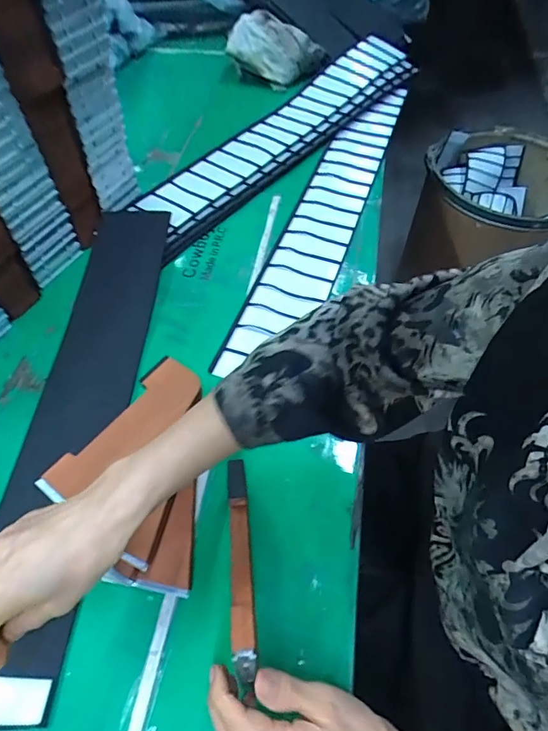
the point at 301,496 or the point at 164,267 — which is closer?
the point at 301,496

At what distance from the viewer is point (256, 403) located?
0.29 meters

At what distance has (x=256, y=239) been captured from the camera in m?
0.64

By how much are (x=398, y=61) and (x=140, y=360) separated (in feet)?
2.60

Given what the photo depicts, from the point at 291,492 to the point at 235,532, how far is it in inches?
3.34

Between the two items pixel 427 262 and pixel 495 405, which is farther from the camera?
pixel 427 262

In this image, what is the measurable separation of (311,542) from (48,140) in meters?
0.52

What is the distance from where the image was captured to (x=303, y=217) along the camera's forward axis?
652 millimetres

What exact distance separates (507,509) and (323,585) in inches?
8.23

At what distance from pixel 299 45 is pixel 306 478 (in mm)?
822

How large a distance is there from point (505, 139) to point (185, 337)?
1113 millimetres

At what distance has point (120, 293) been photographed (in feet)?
1.84

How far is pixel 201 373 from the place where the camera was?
0.50m

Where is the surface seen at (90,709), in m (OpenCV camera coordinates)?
(-0.139, 0.260, 0.339)

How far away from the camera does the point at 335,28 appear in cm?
85.2

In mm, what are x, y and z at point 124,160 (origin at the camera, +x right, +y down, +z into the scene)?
(-214, -292, 632)

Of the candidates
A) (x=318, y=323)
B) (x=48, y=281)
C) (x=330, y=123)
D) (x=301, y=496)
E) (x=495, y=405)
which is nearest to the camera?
(x=495, y=405)

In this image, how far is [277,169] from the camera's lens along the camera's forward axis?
0.72m

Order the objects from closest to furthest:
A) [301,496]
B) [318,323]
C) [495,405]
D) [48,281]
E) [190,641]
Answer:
1. [495,405]
2. [318,323]
3. [190,641]
4. [301,496]
5. [48,281]

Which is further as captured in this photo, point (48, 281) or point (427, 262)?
point (427, 262)

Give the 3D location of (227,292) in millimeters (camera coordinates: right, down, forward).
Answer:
(-61, -95, 579)

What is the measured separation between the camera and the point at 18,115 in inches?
18.49

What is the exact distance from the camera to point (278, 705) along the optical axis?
28.2 centimetres
